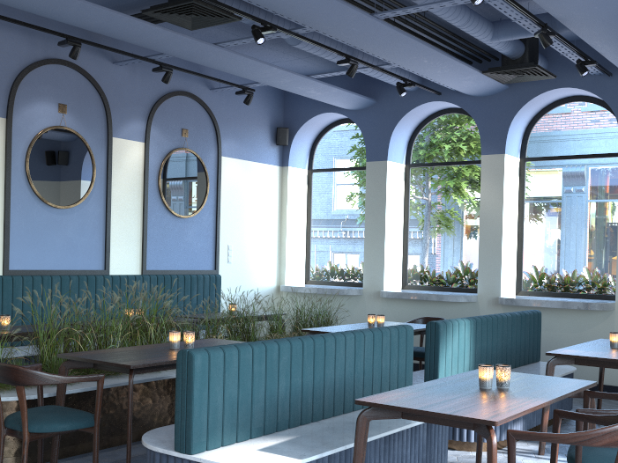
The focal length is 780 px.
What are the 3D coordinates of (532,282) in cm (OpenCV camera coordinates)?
(272, 62, 948)

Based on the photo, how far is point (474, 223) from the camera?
9.96 meters

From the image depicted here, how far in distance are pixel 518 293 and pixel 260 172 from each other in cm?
380

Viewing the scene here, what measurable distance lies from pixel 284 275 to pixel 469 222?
273 cm

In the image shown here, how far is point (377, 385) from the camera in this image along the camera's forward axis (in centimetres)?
506

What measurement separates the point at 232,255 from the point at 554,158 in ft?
13.9

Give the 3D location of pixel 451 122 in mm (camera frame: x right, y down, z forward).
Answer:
(1851, -1407, 10208)

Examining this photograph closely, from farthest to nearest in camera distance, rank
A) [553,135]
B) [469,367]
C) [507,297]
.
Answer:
[553,135], [507,297], [469,367]

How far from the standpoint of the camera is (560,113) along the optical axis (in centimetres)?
938

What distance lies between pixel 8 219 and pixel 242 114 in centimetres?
381

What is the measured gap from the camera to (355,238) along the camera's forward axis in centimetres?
1100

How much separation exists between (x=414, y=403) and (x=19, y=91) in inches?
228

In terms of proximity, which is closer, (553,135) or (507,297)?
(507,297)

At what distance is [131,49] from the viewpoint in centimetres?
893

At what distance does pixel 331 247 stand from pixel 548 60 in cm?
394

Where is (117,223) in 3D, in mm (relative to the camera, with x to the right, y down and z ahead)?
(-2142, -92, 8757)

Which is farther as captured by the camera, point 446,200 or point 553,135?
point 446,200

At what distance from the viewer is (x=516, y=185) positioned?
955 cm

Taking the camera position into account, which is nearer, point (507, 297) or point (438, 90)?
point (507, 297)

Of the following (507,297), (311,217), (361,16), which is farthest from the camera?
(311,217)

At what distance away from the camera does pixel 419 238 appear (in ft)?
34.2

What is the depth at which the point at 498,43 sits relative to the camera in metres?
7.91

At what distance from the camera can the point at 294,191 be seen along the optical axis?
1125 centimetres
